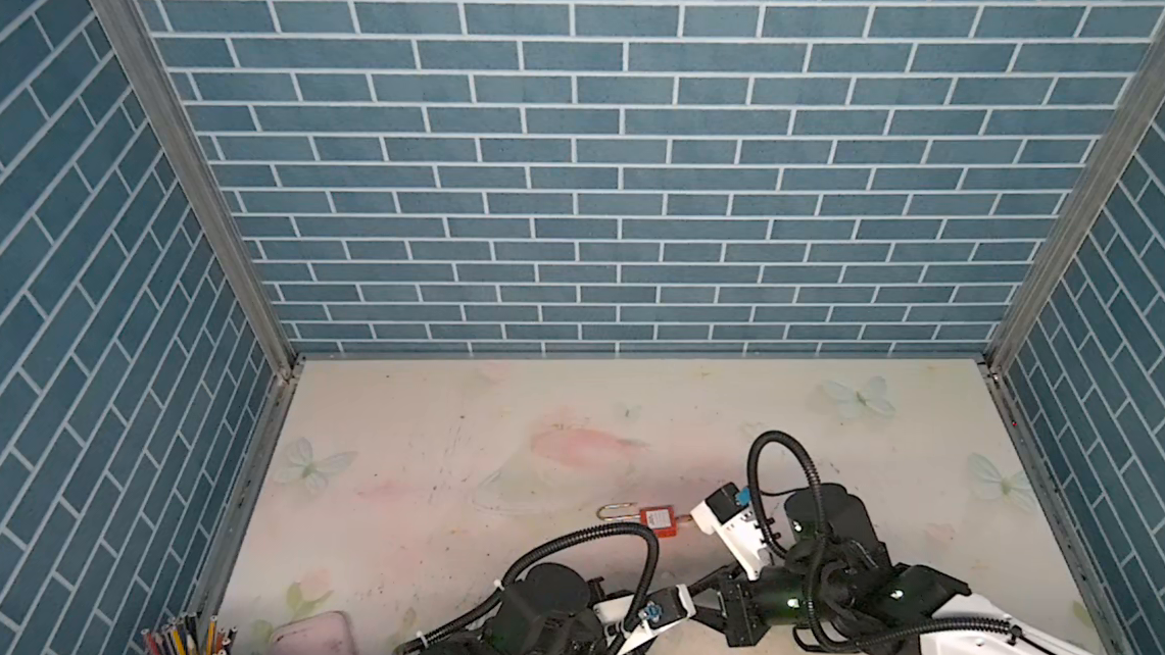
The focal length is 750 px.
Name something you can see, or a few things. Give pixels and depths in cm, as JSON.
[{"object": "pink pencil cup", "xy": [193, 651], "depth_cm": 76.5}]
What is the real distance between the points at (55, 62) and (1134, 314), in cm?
126.3
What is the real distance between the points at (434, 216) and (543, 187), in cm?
16.5
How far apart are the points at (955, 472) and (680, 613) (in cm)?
62.1
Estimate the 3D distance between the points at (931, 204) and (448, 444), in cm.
77.7
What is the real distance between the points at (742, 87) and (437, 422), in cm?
63.6
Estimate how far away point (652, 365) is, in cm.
124.0
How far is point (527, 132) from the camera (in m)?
0.967
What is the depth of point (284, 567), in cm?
99.7
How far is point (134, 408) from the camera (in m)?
0.884
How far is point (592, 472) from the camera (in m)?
1.099
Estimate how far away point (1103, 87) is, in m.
0.934
